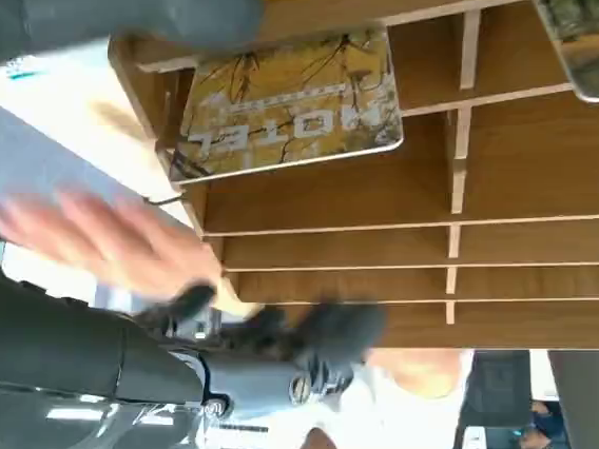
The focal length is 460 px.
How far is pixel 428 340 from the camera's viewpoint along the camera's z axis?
9.74 inches

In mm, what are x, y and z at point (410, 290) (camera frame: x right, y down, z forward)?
(53, 32, 224)

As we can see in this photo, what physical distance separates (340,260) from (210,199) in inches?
2.57

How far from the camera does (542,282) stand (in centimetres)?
21.7

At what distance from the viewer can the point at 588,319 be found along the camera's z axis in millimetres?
235

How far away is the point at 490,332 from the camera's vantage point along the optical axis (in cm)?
24.2

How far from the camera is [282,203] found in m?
0.201

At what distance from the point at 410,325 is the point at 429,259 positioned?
65 millimetres

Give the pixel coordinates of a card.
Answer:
(291,105)

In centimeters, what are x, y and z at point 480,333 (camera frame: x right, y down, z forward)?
(9.4, 5.7, 24.3)

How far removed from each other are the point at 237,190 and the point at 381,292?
0.281 feet

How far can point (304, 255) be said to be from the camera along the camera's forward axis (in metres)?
0.213

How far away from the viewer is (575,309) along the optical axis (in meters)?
0.237

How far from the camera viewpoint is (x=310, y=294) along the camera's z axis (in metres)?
0.234
